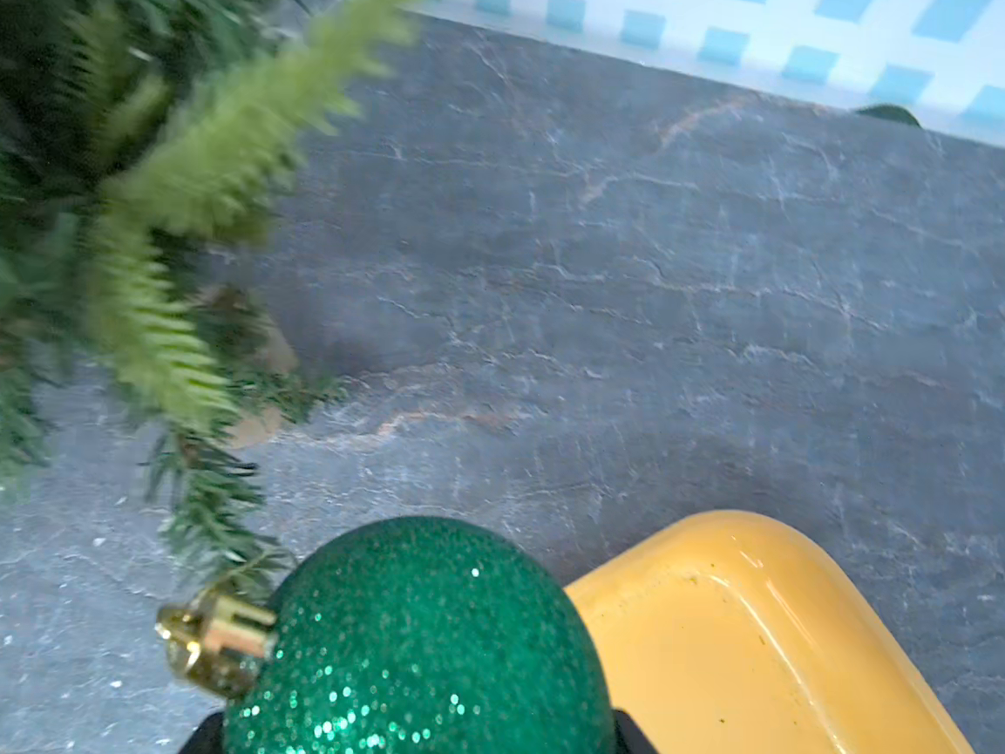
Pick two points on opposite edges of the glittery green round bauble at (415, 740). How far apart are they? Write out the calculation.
Actual size ~ 5.1 cm
Opposite edges: (224, 740), (612, 740)
Size in pixels = 612 - 224 = 388 px
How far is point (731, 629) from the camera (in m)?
0.306
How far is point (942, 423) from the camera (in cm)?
32.9
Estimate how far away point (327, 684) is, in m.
0.072
